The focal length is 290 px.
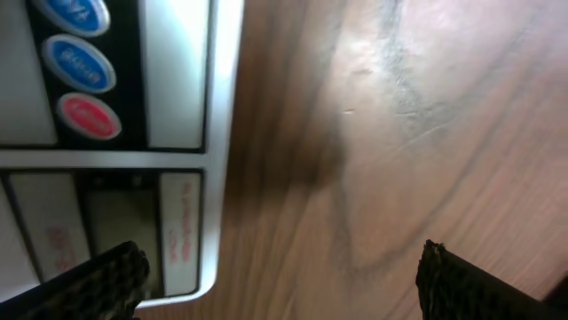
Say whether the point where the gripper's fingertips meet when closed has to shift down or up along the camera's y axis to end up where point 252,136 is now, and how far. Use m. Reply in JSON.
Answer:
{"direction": "up", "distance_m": 0.043}

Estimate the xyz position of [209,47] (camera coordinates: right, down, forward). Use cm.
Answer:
(-2.1, -3.1, 7.8)

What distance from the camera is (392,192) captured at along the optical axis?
0.447ft

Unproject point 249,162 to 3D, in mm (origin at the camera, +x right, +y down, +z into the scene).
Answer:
(-14, 1, 115)

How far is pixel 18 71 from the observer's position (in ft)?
0.223

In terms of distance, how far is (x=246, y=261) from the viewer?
0.476 ft

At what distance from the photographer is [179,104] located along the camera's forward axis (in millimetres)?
83

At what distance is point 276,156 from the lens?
116 mm

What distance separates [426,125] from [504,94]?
34 millimetres

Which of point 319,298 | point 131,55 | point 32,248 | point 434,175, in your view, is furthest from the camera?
point 319,298

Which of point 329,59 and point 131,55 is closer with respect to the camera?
point 131,55

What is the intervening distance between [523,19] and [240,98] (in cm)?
10.5

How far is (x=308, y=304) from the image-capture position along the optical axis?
173 mm

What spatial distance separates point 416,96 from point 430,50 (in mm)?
17

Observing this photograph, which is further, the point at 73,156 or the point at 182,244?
the point at 182,244

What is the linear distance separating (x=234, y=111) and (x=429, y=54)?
0.240 feet

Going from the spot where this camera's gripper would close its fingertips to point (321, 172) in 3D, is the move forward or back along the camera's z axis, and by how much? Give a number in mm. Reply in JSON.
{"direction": "forward", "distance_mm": 28}

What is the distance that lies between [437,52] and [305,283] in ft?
0.428

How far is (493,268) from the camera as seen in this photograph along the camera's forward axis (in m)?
0.186

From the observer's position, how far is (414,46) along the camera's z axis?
101 millimetres

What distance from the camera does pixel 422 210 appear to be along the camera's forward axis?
14.6cm

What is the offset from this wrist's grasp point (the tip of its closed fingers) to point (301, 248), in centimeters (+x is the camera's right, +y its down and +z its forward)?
(0.9, 1.1, 5.1)

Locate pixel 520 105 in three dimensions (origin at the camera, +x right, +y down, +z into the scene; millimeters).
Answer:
(100, -23, 122)

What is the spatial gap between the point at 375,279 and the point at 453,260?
98mm

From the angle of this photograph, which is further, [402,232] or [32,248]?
[402,232]

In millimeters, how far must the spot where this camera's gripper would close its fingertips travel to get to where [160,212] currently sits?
46

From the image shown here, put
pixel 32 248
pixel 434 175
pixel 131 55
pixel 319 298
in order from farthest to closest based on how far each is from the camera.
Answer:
pixel 319 298 → pixel 434 175 → pixel 32 248 → pixel 131 55
